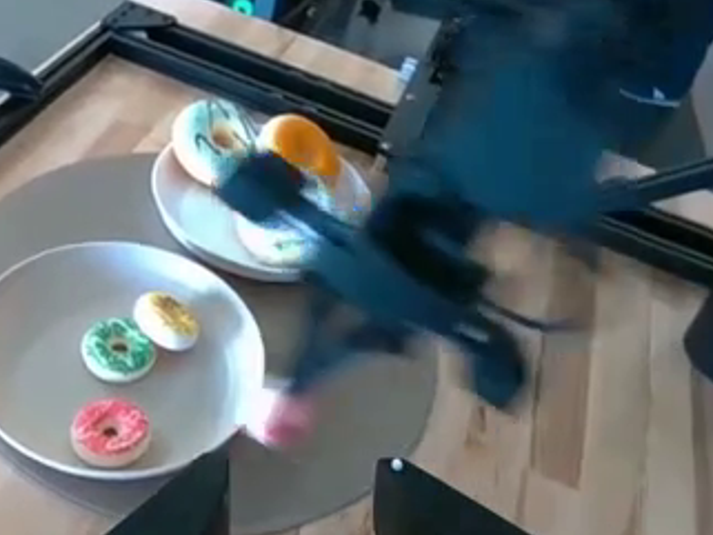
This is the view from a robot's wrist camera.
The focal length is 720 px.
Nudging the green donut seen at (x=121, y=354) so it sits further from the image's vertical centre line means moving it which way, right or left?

left

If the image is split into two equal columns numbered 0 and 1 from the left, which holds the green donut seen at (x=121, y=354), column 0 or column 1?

column 0

